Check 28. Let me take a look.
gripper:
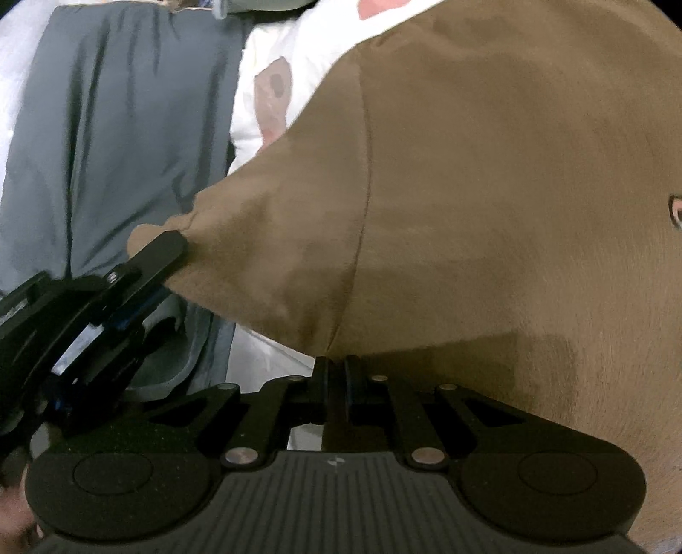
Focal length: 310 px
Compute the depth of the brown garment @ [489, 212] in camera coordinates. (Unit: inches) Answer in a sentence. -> The camera sees the brown garment @ [489, 212] at a depth of 4.7in.
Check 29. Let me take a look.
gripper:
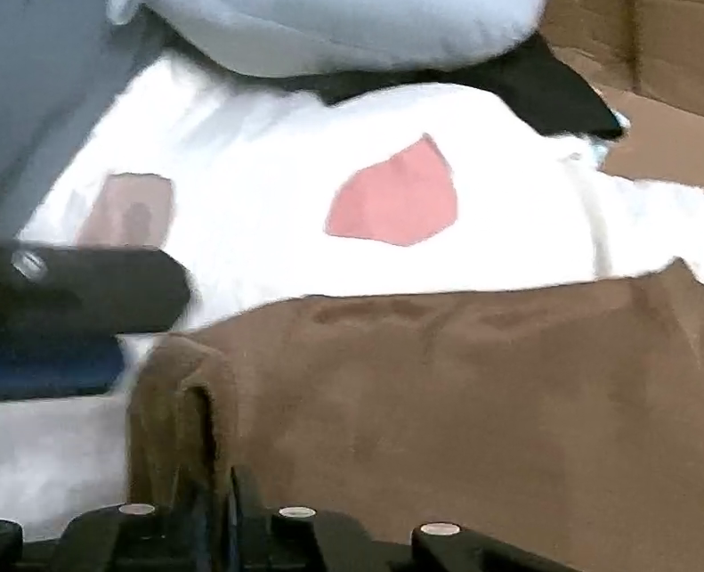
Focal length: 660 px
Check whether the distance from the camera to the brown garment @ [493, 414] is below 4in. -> No.
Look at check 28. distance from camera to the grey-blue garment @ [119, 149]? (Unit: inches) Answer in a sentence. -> The grey-blue garment @ [119, 149] appears at a camera distance of 13.0in.
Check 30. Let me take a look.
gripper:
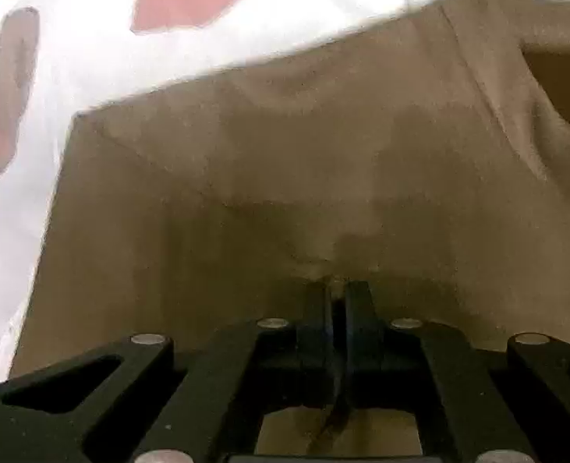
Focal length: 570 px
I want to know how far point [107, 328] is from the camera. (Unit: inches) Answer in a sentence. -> The picture puts point [107, 328] at a depth of 9.0in.
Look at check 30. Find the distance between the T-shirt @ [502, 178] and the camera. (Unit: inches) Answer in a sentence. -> The picture puts the T-shirt @ [502, 178] at a depth of 6.6in.
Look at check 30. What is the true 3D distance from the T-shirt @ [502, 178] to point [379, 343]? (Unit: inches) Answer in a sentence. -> Going straight from the T-shirt @ [502, 178] to point [379, 343] covers 3.5in.
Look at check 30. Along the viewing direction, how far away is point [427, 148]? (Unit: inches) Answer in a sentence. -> From the lens, point [427, 148] is about 7.3in away.
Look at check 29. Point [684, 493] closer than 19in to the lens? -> Yes.
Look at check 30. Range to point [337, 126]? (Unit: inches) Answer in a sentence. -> The camera is separated from point [337, 126] by 8.1in.
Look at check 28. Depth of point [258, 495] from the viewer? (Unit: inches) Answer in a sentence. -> The range from the camera to point [258, 495] is 1.8in.
